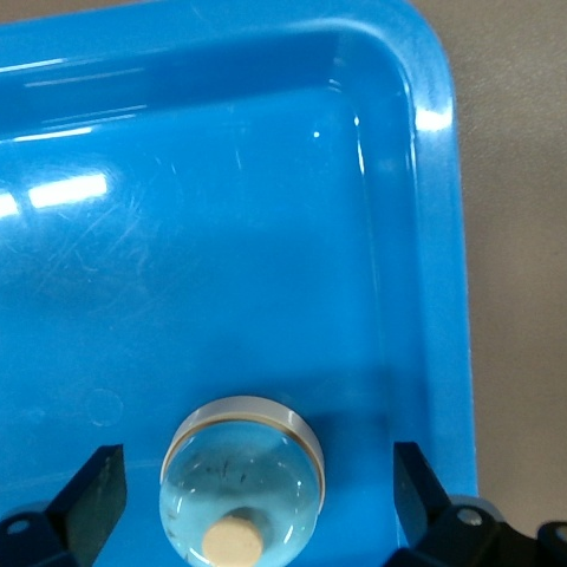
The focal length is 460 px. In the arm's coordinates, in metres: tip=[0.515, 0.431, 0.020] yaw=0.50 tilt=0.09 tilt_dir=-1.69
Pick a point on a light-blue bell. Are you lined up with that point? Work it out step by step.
Light-blue bell: at (243, 477)
Going straight down, the gripper lands at: (258, 451)
Error right in the picture: about -0.003 m
Error up in the picture: about -0.002 m
Picture right, in the arm's axes = (cos(yaw), sin(yaw)) = (cos(0.50), sin(0.50)) = (0.878, 0.479)
Picture up, in the arm's axes = (-sin(yaw), cos(yaw)) = (-0.479, 0.878)
Move = error right * picture right + error up * picture up = -0.003 * (0.878, 0.479) + (-0.002) * (-0.479, 0.878) = (-0.002, -0.003) m
Goal = tip + move = (0.515, 0.431) + (-0.002, -0.003) = (0.513, 0.428) m
Length of the move = sqrt((-0.002)^2 + (-0.003)^2) = 0.004 m
Lined up (within 0.02 m)? 0.004 < 0.02, so yes
